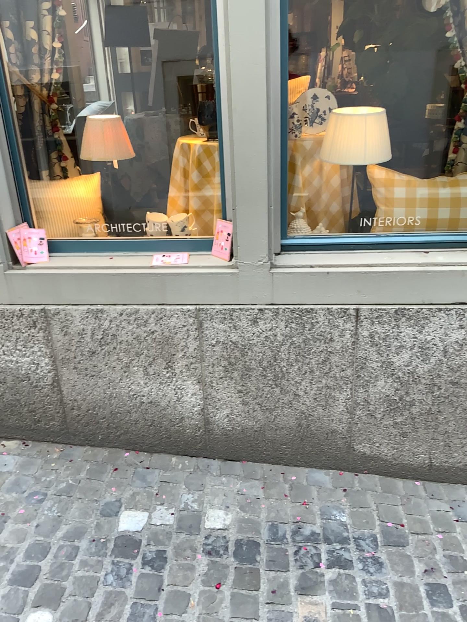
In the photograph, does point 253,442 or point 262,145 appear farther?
point 253,442

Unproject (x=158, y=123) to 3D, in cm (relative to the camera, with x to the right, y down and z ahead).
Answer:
(-49, -120, 343)

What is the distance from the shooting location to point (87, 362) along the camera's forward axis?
219 cm

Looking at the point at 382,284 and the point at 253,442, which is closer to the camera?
the point at 382,284

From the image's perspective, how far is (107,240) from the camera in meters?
2.23

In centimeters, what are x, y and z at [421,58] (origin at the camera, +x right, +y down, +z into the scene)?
(104, -136, 286)

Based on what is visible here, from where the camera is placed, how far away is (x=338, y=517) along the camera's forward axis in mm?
2006

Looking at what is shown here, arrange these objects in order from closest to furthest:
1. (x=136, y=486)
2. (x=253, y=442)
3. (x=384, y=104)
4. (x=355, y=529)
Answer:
(x=355, y=529) < (x=136, y=486) < (x=253, y=442) < (x=384, y=104)

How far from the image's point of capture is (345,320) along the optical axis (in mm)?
2008

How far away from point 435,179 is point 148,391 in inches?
57.8

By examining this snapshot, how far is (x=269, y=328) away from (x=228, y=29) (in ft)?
3.48

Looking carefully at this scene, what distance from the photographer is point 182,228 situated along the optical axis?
2.34 m

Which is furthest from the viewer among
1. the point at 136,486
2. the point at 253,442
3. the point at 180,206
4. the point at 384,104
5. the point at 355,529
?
the point at 384,104

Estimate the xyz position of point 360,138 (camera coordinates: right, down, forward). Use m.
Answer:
(0.48, -0.62, 1.95)

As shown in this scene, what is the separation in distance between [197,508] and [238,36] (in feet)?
5.60

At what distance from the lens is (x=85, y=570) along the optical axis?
1748 mm

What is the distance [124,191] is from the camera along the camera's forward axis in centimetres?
374

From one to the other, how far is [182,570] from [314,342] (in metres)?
0.95

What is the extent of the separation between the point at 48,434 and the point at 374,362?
1470 mm

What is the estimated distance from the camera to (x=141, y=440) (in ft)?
7.55

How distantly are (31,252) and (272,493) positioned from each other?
1389 mm

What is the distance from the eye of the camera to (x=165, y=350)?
6.97 feet

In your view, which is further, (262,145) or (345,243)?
(345,243)
